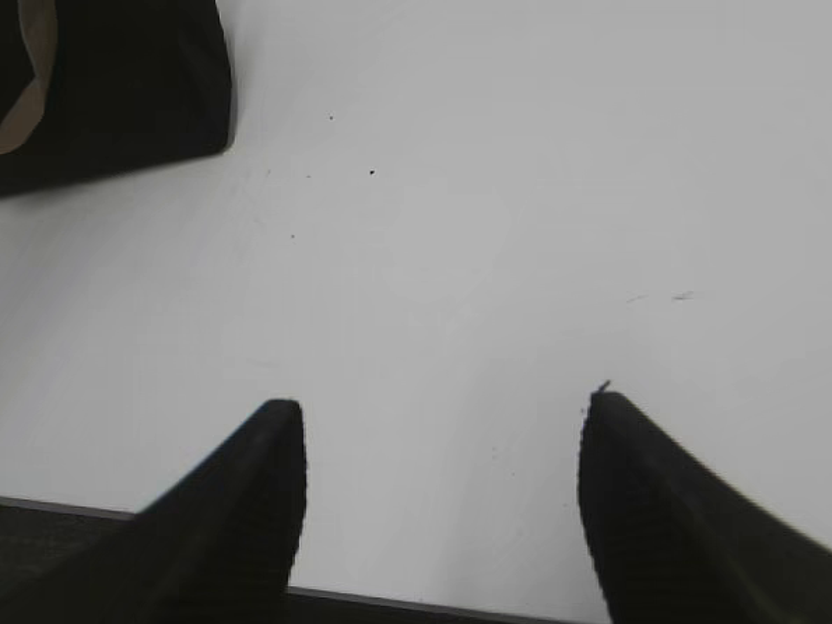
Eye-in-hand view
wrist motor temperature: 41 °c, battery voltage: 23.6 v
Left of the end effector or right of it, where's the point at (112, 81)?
Left.

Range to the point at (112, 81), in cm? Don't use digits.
Forty-three centimetres.

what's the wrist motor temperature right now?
41 °c

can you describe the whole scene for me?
the camera looks down at a white surface that's mostly empty, with some small dark specks and scuffs. a black item with a tan strip is partly visible in the top left corner. two dark, blurry gripper fingers poke in from the bottom, and the table's edge runs along below with a dark area past it.

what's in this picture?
a mostly bare white tabletop with a few dark marks on it, a black object with a tan strip in the top left corner, and two dark gripper fingers at the bottom.

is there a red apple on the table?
no, there's no apple in view.

